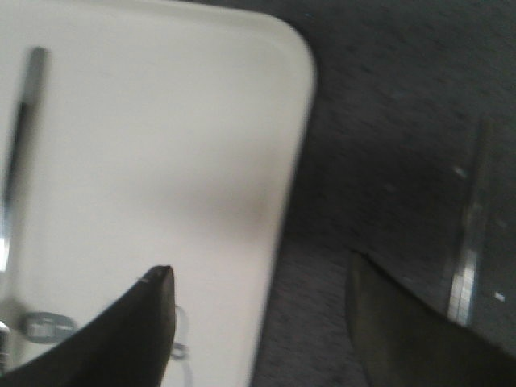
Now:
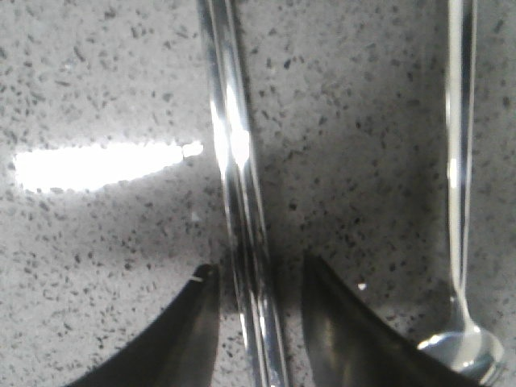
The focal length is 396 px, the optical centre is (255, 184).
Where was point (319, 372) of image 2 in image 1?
on the gripper
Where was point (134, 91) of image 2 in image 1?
[428, 225]
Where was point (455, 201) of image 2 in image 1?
out of view
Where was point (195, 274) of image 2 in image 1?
on the gripper
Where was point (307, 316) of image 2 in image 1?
on the gripper
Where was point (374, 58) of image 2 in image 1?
out of view
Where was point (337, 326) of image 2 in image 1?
on the gripper
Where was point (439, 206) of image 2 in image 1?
out of view
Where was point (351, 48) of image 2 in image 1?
out of view
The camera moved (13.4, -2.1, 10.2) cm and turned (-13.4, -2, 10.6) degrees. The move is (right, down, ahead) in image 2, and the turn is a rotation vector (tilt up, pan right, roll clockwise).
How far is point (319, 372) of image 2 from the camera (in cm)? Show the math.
In image 1: it moves with the camera, so can't triangulate
Estimated depth: about 9.6 cm
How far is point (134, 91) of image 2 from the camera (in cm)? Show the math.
In image 1: (428, 225)
Lens distortion: small
Without the rotation = (428, 225) rotated by (13.4, 2, -10.6) degrees = (443, 97)
Shift in x = 443 - 134 = 309 px
Pixels from centre = 443 - 255 = 188 px
Depth = (focal length * move right - pixels from centre * move ahead) / shift = (396 * 13.4 - 188 * 10.2) / 309 = (5306.4 - 1917.6) / 309 = 3388.8 / 309 = 11.0 cm
